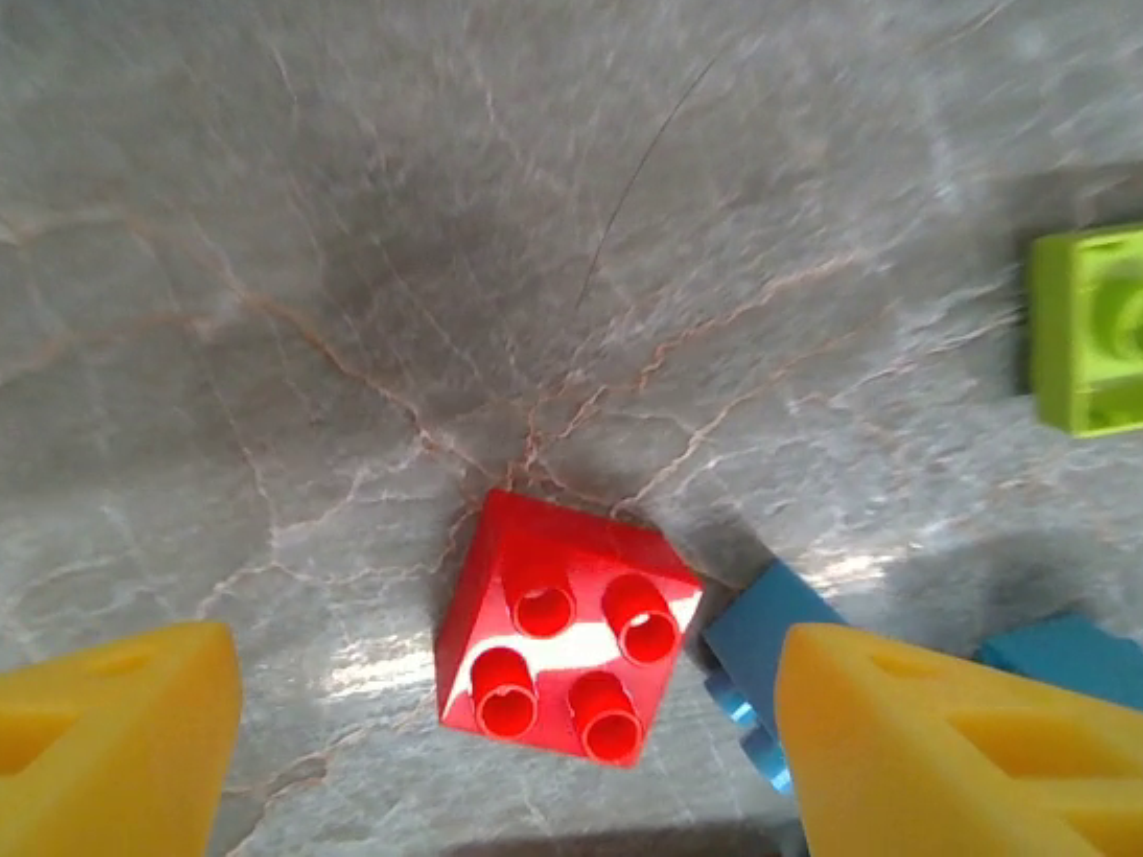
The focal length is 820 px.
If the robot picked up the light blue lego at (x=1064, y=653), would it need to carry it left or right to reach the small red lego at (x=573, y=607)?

left

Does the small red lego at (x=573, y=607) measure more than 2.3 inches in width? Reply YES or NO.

NO

